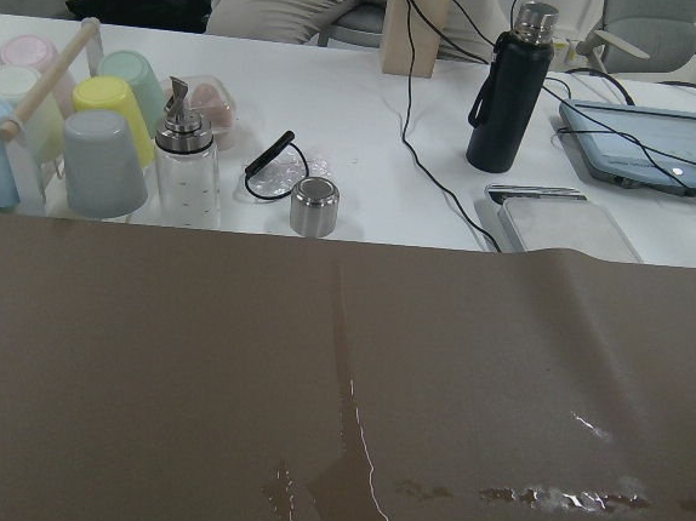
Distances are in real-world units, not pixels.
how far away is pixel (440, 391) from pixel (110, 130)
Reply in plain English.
Estimated: 14 inches.
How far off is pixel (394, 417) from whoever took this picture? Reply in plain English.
Close to 15 inches.
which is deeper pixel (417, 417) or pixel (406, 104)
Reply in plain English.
Pixel (406, 104) lies farther out.
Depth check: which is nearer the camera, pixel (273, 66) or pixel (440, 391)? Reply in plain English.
Closer: pixel (440, 391)
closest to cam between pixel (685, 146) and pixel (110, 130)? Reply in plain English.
Should be pixel (110, 130).
